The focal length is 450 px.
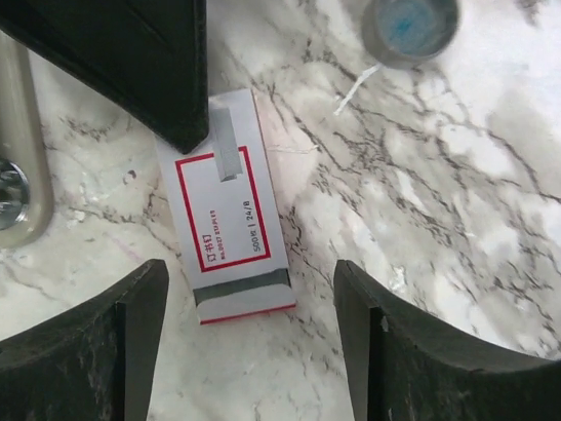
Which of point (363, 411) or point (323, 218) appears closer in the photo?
point (363, 411)

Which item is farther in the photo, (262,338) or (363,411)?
(262,338)

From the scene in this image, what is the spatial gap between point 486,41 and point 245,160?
4.25 inches

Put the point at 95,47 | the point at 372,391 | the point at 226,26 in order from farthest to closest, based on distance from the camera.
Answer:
1. the point at 226,26
2. the point at 95,47
3. the point at 372,391

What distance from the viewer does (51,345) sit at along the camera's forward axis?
0.076 metres

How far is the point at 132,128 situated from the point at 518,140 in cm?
15.5

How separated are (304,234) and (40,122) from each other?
111 mm

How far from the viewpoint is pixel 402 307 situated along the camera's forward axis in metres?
0.101

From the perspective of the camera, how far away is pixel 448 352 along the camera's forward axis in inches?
2.87

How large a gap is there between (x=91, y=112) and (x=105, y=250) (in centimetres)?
5.4

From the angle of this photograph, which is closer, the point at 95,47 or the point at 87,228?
the point at 95,47

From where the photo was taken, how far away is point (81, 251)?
0.569 ft

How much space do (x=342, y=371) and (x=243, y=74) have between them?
0.127 meters

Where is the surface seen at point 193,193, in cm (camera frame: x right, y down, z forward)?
(-3.2, -0.6, 16.5)

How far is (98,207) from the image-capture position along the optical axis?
0.566ft

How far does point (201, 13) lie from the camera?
128 millimetres

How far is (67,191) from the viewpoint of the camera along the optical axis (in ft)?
0.561

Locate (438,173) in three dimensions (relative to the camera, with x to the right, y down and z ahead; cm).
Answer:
(6.4, -1.5, 18.2)

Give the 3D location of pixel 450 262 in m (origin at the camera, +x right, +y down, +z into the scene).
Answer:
(0.070, 0.021, 0.186)

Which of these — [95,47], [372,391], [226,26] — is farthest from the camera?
[226,26]

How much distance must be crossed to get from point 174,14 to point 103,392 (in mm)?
100

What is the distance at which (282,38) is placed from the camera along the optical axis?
0.172 m

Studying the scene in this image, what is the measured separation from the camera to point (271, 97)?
0.174 meters
